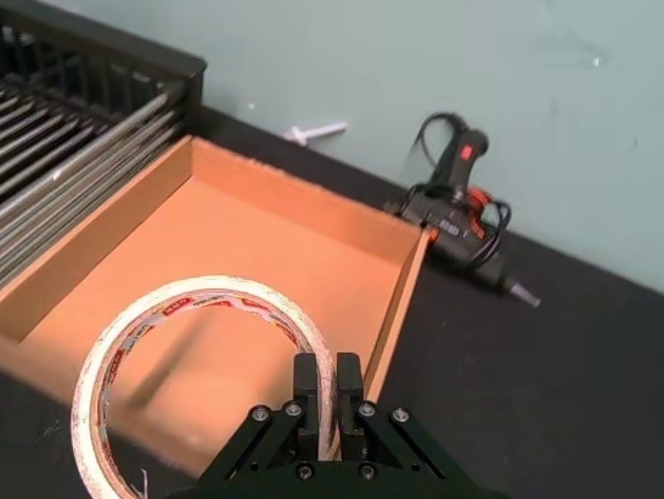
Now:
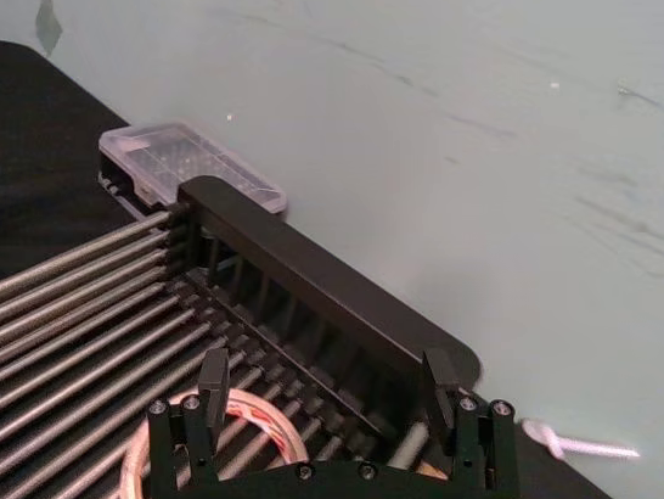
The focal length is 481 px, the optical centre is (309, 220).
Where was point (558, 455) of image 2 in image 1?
[303, 144]
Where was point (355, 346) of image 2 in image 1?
[127, 77]
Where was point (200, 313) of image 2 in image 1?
[22, 99]
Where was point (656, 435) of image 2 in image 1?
[348, 105]
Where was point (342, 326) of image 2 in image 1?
[112, 62]
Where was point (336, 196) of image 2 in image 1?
[119, 3]
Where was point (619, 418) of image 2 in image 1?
[329, 103]
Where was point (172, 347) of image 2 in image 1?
[0, 118]
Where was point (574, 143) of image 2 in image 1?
out of view
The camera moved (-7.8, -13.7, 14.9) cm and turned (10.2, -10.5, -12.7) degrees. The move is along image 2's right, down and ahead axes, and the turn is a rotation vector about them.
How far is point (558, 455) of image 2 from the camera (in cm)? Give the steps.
Match in image 1: (303, 144)
Lens distortion: small
Without the rotation = (303, 144) rotated by (-10.2, 10.5, 12.7) degrees = (399, 240)
Parallax in y = 240 - 455 = -215 px
Pixels from centre = 240 - 220 = 20 px
Depth = (focal length · move down - pixels from centre · move ahead) / parallax = (481 · (-13.7) - 20 · 14.9) / (-215) = (-6589.7 - 298) / (-215) = -6887.7 / (-215) = 32.0 cm
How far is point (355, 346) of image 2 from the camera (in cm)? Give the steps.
Match in image 1: (127, 77)
Lens distortion: small
Without the rotation = (127, 77) rotated by (-10.2, 10.5, 12.7) degrees = (250, 146)
Parallax in y = 146 - 346 = -200 px
Pixels from centre = 146 - 220 = -74 px
Depth = (focal length · move down - pixels from centre · move ahead) / parallax = (481 · (-13.7) - (-74) · 14.9) / (-200) = (-6589.7 - (-1102.6)) / (-200) = -5487.1 / (-200) = 27.4 cm
